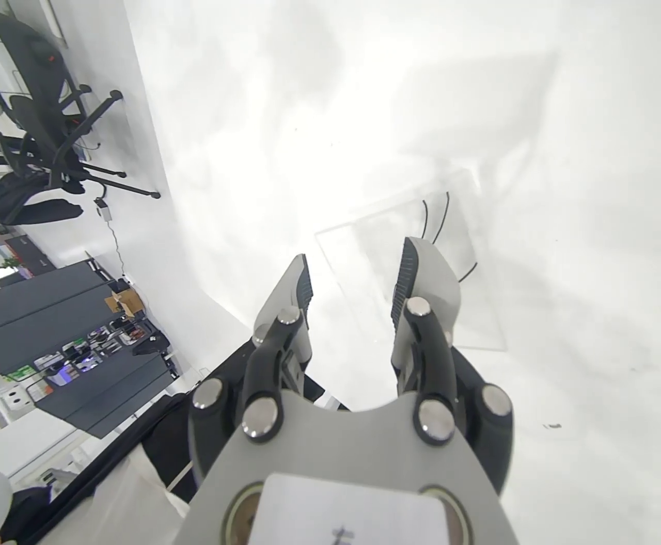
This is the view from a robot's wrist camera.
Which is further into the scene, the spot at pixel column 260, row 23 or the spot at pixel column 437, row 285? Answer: the spot at pixel column 260, row 23
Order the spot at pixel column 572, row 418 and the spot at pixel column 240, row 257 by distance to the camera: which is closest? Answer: the spot at pixel column 572, row 418
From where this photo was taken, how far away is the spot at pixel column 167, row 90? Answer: 22.3 cm
